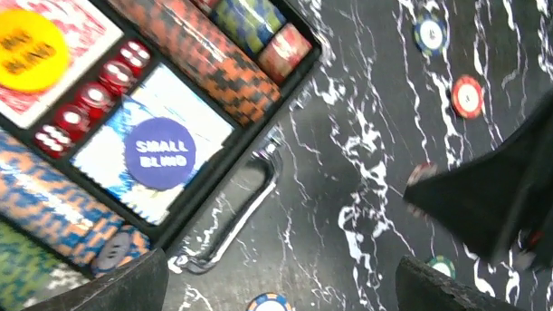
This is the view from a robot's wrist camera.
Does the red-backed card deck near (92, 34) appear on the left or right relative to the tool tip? left
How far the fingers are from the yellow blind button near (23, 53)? ~20.8 centimetres
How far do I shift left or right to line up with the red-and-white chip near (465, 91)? 18.7 centimetres right
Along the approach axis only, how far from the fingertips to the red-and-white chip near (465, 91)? ~26.6 centimetres
